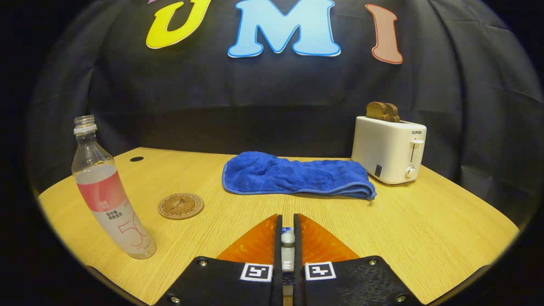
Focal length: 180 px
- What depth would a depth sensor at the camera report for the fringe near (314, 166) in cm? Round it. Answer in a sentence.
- I can't tell, because I don't see any fringe.
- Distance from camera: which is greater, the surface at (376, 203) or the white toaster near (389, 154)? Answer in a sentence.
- The white toaster near (389, 154), it's more distant.
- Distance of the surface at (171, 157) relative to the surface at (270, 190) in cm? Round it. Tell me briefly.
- 41 centimetres
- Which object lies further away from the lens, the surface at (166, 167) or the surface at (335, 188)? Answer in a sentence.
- My answer is the surface at (166, 167).
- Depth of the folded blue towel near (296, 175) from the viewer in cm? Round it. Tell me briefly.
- About 37 centimetres from the camera.
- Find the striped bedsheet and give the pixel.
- I don't see the striped bedsheet anywhere in the frame.
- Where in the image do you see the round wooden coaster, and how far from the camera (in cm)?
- (180, 206), 27 centimetres
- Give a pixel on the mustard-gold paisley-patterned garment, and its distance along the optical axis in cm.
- I don't see the mustard-gold paisley-patterned garment anywhere in the frame.
